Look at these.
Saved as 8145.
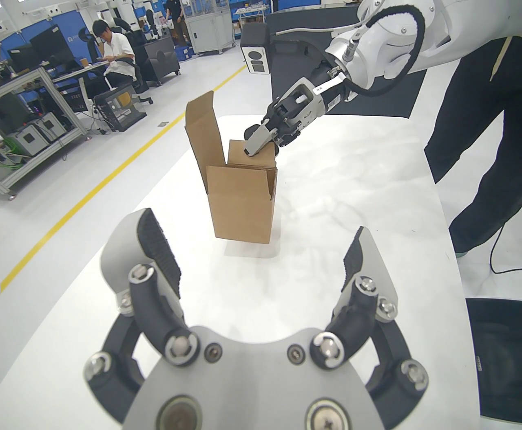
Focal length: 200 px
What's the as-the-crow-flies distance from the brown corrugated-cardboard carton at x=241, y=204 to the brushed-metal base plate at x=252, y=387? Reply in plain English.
Taking depth into account, the brown corrugated-cardboard carton at x=241, y=204 and the brushed-metal base plate at x=252, y=387 are 0.6 feet apart.
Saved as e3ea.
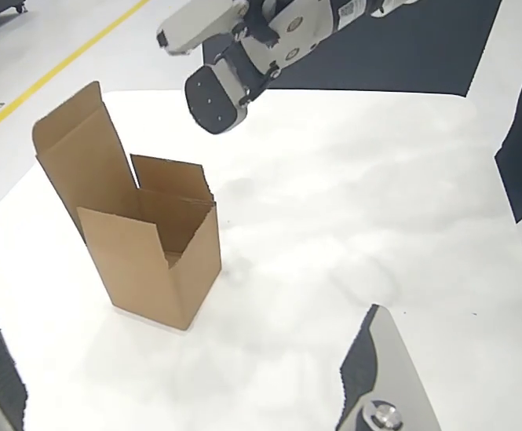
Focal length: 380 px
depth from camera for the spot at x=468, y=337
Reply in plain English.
The depth at the spot at x=468, y=337 is 1.1 feet.
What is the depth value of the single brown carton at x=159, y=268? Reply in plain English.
The distance between the lens and the single brown carton at x=159, y=268 is 0.9 feet.
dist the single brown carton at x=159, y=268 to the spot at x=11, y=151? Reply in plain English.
The 3D distance between the single brown carton at x=159, y=268 and the spot at x=11, y=151 comes to 6.4 feet.
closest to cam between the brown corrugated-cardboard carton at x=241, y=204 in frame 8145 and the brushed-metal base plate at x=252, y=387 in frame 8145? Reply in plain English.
In the comparison between the brown corrugated-cardboard carton at x=241, y=204 in frame 8145 and the brushed-metal base plate at x=252, y=387 in frame 8145, the closer to the camera is the brushed-metal base plate.
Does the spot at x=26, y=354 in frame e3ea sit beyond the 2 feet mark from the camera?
Nope.
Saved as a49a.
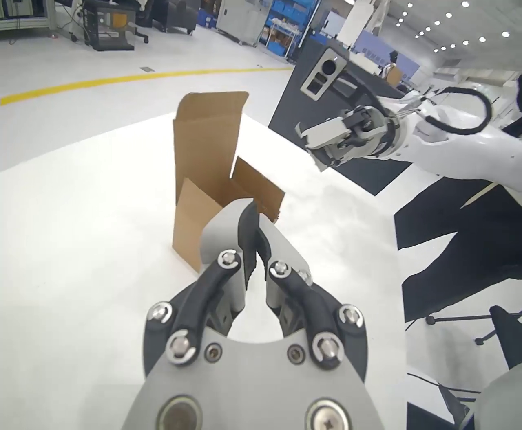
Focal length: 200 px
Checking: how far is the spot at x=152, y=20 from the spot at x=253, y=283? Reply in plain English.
A straight line from the spot at x=152, y=20 to the spot at x=253, y=283 would be 16.0 feet long.
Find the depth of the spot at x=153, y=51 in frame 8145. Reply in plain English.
Judging by eye, the spot at x=153, y=51 in frame 8145 is 10.4 feet from the camera.
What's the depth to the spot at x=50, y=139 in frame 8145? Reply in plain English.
The distance from the camera to the spot at x=50, y=139 in frame 8145 is 6.6 feet.
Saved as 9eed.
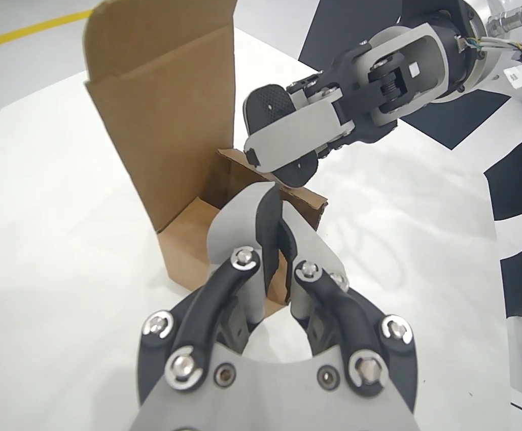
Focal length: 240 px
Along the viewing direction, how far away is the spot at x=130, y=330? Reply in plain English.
The spot at x=130, y=330 appears at a camera distance of 0.6 feet.
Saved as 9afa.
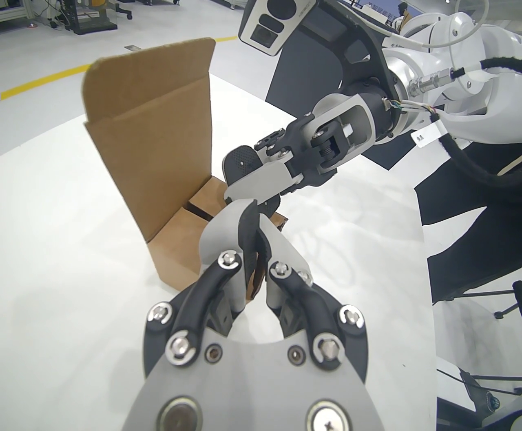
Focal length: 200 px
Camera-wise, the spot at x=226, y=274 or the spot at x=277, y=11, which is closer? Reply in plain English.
Checking the spot at x=226, y=274 against the spot at x=277, y=11, the one with less depth is the spot at x=226, y=274.
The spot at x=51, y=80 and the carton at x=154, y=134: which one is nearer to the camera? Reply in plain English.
Measured from the camera, the closer of the spot at x=51, y=80 and the carton at x=154, y=134 is the carton at x=154, y=134.
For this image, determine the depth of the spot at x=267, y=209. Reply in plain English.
The distance from the camera to the spot at x=267, y=209 is 0.5 feet.
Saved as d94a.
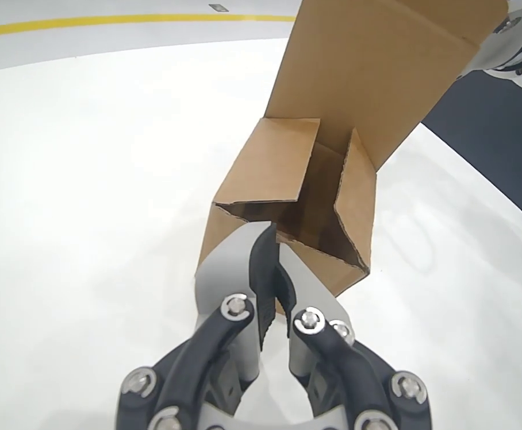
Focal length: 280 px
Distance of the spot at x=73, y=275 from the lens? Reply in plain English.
Looking through the camera, the spot at x=73, y=275 is about 0.5 feet away.
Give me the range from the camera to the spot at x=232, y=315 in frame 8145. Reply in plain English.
From where the picture was taken, the spot at x=232, y=315 in frame 8145 is about 0.9 feet away.
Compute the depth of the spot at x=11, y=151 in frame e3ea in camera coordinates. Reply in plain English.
The distance between the lens and the spot at x=11, y=151 in frame e3ea is 5.8 feet.
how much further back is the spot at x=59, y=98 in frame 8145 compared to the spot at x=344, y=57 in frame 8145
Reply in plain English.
The additional distance from the camera to the spot at x=59, y=98 in frame 8145, beyond the spot at x=344, y=57 in frame 8145, is 5.8 feet.
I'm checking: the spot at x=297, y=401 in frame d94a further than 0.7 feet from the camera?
Nope.
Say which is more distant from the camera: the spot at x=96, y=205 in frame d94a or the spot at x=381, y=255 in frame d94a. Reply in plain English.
When the spot at x=96, y=205 in frame d94a and the spot at x=381, y=255 in frame d94a are compared by camera distance, the farther is the spot at x=381, y=255 in frame d94a.
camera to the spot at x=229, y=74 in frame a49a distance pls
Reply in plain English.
The spot at x=229, y=74 in frame a49a lies at roughly 9.9 feet from the camera.
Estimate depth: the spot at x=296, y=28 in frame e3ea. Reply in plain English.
From where the picture was taken, the spot at x=296, y=28 in frame e3ea is about 0.9 feet away.
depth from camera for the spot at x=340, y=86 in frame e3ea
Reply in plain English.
The spot at x=340, y=86 in frame e3ea sits 4.0 feet from the camera.
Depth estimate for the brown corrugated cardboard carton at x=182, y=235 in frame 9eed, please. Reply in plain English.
The picture puts the brown corrugated cardboard carton at x=182, y=235 in frame 9eed at a depth of 0.5 feet.
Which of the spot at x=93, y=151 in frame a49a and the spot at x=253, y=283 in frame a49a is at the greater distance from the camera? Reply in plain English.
Between the spot at x=93, y=151 in frame a49a and the spot at x=253, y=283 in frame a49a, the one lying at greater depth is the spot at x=93, y=151 in frame a49a.
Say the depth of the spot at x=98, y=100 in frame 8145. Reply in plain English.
The range from the camera to the spot at x=98, y=100 in frame 8145 is 7.0 feet.
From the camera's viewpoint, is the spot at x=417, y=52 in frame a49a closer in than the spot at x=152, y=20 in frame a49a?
Nope.
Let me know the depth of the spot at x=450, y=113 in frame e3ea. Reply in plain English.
The spot at x=450, y=113 in frame e3ea lies at roughly 2.0 feet from the camera.
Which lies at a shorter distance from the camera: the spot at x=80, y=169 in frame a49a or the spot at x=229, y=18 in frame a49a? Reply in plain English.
Comparing the spot at x=80, y=169 in frame a49a with the spot at x=229, y=18 in frame a49a, the nearer to the camera is the spot at x=80, y=169 in frame a49a.
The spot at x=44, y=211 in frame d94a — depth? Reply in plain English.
The depth of the spot at x=44, y=211 in frame d94a is 0.6 feet.
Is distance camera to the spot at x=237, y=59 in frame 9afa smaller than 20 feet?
Yep.
